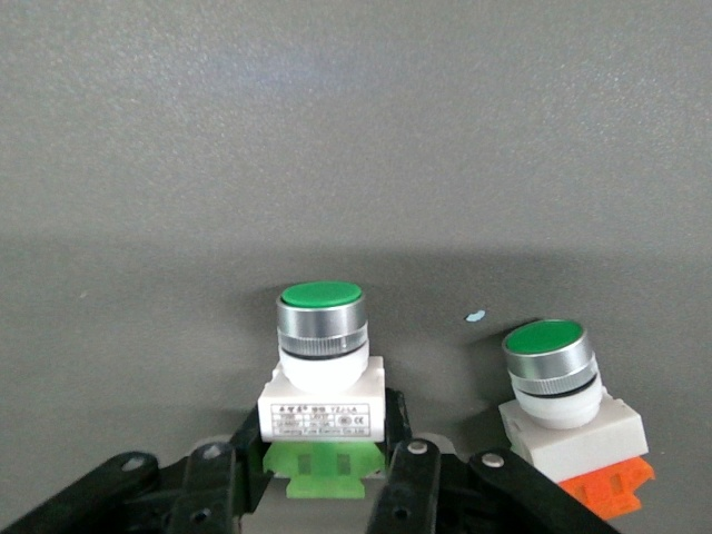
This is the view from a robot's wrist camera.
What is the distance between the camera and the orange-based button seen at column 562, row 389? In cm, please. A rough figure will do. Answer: 13 cm, roughly.
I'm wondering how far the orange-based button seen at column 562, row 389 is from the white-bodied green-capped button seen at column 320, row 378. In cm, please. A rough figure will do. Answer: Estimated: 7 cm.
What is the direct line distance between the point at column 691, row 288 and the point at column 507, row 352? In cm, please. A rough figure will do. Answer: 8 cm or so.
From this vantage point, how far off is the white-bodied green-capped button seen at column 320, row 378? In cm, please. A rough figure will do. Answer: Close to 13 cm.
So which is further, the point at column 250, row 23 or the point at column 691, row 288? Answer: The point at column 691, row 288, it's more distant.
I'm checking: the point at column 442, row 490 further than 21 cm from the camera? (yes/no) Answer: No
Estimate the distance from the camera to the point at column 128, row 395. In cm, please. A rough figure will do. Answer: Roughly 15 cm.
